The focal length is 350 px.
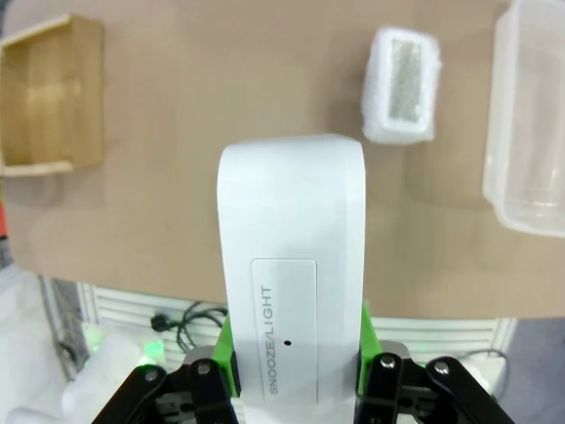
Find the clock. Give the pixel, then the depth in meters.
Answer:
(293,303), 0.110 meters

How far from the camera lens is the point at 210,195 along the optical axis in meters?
0.54

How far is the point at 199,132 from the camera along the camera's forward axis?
20.36 inches

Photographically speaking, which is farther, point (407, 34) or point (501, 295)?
point (501, 295)

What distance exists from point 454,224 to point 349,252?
0.47 metres

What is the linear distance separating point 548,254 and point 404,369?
0.58 meters

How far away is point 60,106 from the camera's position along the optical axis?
1.732 feet

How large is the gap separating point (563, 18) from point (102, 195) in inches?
30.73

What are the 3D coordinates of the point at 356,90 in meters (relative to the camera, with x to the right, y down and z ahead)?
(0.104, -0.172, 0.477)

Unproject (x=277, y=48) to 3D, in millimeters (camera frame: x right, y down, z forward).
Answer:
(-8, -234, 474)

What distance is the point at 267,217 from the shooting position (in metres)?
0.10

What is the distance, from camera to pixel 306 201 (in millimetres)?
102

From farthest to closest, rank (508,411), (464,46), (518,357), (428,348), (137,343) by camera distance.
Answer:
(508,411) > (518,357) > (137,343) > (428,348) > (464,46)

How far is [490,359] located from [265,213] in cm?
85.6

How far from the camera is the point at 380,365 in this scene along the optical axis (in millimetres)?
99

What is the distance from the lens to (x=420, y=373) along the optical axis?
0.325ft

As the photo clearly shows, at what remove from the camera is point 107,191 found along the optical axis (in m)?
0.56

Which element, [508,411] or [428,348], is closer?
[428,348]
